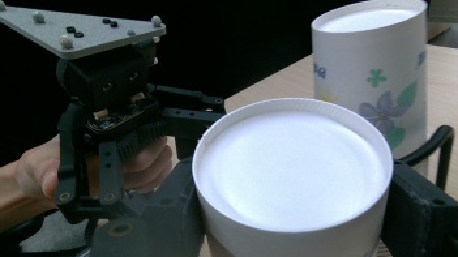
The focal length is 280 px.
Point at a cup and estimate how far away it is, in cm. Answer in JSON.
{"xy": [292, 157], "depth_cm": 8.3}
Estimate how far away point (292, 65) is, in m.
0.58
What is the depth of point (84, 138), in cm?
17.9
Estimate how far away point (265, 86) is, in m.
0.54
